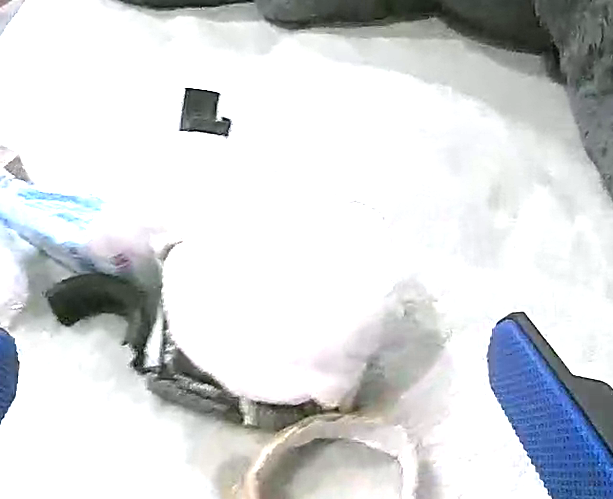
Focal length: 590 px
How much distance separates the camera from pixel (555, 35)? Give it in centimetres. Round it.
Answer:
28 centimetres
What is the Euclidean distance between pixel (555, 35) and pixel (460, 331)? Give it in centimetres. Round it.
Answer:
18 centimetres
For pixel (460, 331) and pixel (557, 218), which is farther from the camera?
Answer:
pixel (557, 218)
